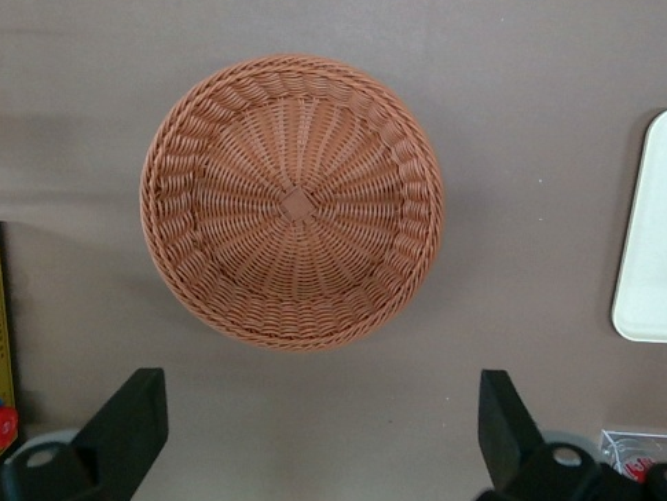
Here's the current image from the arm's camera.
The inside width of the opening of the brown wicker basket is 27.3 centimeters.
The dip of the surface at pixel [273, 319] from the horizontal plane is 55°.
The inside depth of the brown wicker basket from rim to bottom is 4.9 centimeters.
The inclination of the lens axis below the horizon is 73°.
